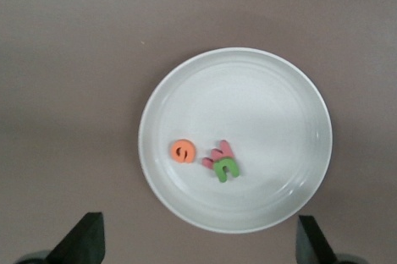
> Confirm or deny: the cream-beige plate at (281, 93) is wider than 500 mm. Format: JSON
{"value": false}
